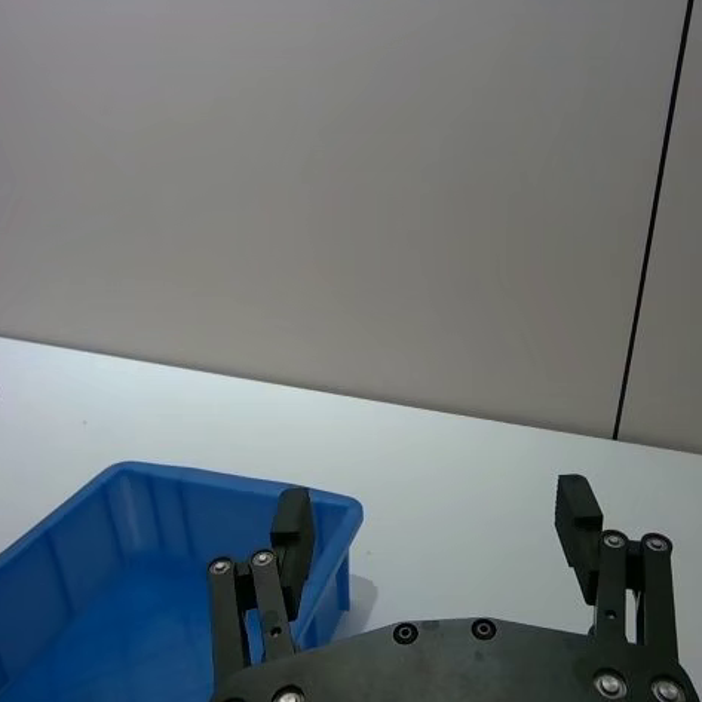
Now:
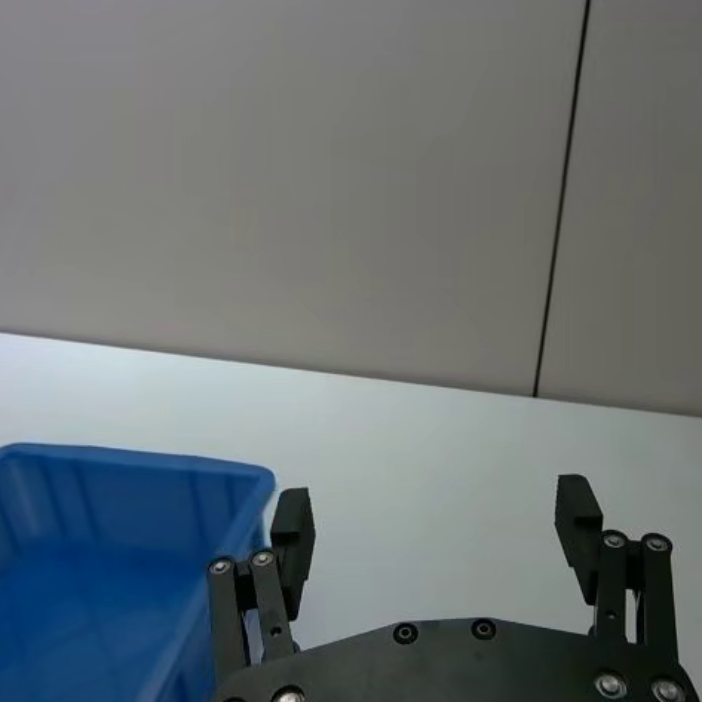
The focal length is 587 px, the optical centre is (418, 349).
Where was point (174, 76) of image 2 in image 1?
[276, 124]
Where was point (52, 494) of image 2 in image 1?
[155, 512]
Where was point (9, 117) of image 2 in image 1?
[128, 162]
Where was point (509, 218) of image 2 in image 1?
[593, 260]
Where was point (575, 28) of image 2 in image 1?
[665, 77]
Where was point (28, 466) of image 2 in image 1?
[137, 484]
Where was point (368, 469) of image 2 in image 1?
[446, 504]
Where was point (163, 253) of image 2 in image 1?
[256, 286]
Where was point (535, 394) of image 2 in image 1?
[615, 436]
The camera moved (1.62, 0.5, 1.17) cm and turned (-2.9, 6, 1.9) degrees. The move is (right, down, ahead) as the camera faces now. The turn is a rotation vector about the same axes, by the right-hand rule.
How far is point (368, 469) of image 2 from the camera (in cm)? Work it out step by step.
Same point in image 1: (446, 504)
Lens distortion: small
With the camera's turn undone = (446, 504) rotated by (2.9, -6, -1.9) degrees = (389, 473)
Shift in x = 389 - 368 = 21 px
Pixels from centre = 389 - 418 = -29 px
Depth = (focal length · move right - pixels from centre · move ahead) / shift = (587 · 1.62 - (-29) · 1.17) / 21 = (950.94 - (-33.93)) / 21 = 984.87 / 21 = 46.9 cm
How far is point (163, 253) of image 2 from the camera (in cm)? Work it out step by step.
Same point in image 1: (256, 286)
Lens distortion: small
With the camera's turn undone = (256, 286) rotated by (2.9, -6, -1.9) degrees = (184, 260)
Shift in x = 184 - 163 = 21 px
Pixels from centre = 184 - 418 = -234 px
Depth = (focal length · move right - pixels from centre · move ahead) / shift = (587 · 1.62 - (-234) · 1.17) / 21 = (950.94 - (-273.78)) / 21 = 1224.72 / 21 = 58.3 cm
